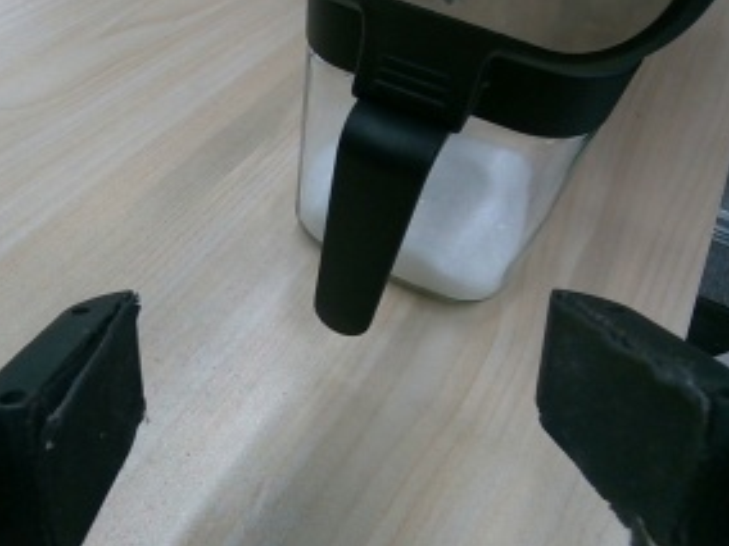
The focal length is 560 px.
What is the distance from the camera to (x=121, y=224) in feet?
0.588

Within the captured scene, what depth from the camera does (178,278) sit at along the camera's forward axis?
170 mm

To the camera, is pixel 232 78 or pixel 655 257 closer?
pixel 655 257

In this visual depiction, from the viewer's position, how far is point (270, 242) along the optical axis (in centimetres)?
18.5

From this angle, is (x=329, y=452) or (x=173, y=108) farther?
(x=173, y=108)

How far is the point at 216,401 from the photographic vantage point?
0.148 meters

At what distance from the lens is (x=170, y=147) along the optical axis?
206 mm

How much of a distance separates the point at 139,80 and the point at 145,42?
31 millimetres

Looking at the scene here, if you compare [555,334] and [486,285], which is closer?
[555,334]

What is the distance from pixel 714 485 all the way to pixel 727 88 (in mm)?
273

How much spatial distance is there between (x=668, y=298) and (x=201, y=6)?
0.793 ft

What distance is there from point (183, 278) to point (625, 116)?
20.2 centimetres

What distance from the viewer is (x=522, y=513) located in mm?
143

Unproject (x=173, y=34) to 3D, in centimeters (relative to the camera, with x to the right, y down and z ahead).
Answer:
(-8.9, -11.2, 25.3)

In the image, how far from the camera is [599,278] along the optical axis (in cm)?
19.6

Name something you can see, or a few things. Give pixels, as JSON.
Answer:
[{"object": "clear container", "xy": [447, 219]}]

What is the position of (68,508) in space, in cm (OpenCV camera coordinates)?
(-3.7, 3.0, 6.5)

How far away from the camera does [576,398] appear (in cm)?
9.0
